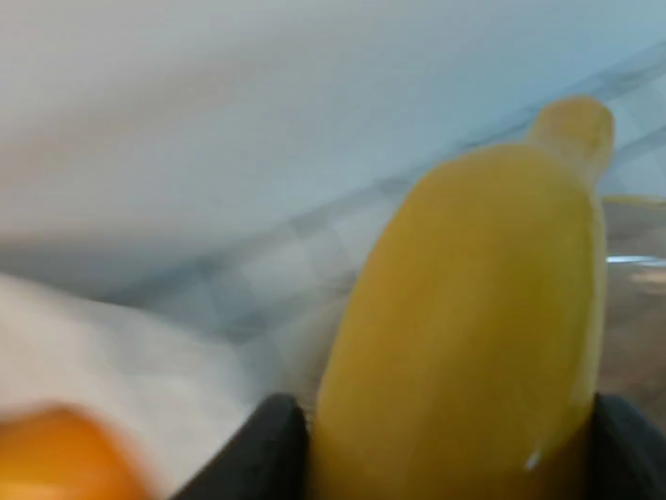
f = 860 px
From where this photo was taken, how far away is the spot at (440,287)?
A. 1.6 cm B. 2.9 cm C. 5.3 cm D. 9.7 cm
D
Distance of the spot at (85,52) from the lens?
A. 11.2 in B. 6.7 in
A
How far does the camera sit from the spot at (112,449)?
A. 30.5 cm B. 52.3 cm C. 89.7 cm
A
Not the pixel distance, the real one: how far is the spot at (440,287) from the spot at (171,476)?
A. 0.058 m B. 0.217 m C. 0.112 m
B
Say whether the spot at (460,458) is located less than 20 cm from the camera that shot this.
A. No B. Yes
B
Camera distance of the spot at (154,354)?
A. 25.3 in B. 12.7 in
B
